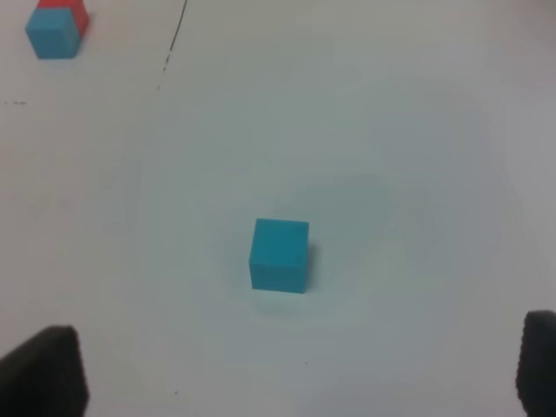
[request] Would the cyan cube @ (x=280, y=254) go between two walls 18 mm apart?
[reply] no
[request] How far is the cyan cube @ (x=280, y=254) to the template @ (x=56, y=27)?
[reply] around 395 mm
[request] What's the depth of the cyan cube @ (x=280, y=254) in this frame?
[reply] around 396 mm
